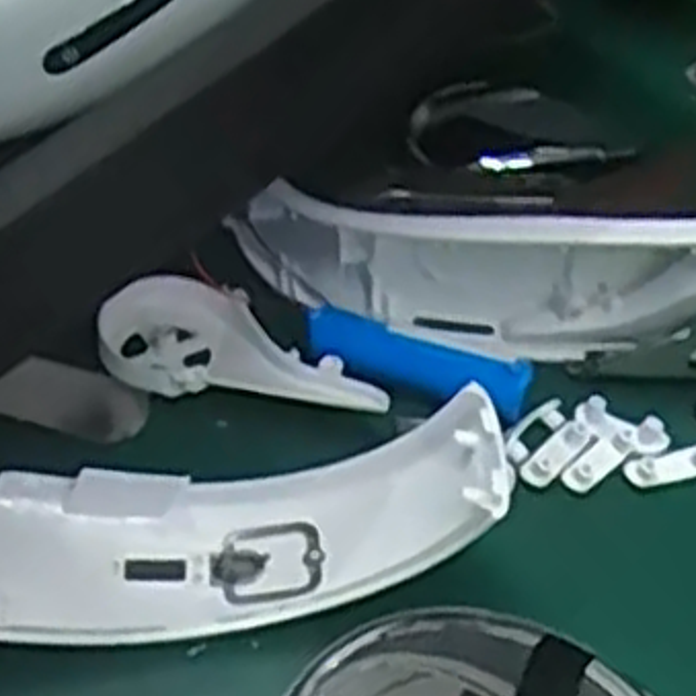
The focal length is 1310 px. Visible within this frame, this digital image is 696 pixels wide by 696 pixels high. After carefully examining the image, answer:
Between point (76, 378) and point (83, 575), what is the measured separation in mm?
77

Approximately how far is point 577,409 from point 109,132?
0.17m

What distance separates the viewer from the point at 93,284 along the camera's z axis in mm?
330

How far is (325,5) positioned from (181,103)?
0.04 meters

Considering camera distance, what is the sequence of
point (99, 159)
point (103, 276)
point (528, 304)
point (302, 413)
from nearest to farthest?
point (99, 159) < point (103, 276) < point (302, 413) < point (528, 304)

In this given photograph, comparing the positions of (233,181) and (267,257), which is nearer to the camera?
(233,181)

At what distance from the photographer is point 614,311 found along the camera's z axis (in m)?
0.41

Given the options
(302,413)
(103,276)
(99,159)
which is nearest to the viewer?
(99,159)

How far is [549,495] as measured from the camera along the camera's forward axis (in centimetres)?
38.2

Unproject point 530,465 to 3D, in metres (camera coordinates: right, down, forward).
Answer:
(0.053, 0.034, 0.384)

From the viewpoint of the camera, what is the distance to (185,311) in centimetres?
41.7

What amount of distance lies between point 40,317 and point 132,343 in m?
0.09

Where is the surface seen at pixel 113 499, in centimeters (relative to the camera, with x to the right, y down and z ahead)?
(-6.5, 4.2, 35.8)

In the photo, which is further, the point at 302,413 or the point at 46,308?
the point at 302,413

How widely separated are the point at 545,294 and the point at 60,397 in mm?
156

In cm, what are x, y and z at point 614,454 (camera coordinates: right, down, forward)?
(7.8, 3.1, 39.0)

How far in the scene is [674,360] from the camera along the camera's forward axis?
414mm

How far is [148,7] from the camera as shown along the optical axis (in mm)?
335

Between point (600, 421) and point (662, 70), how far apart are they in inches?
9.19

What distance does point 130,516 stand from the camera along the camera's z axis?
358 millimetres

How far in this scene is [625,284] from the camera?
414mm

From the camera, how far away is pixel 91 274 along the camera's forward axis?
32.5 centimetres

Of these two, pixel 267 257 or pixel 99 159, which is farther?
pixel 267 257
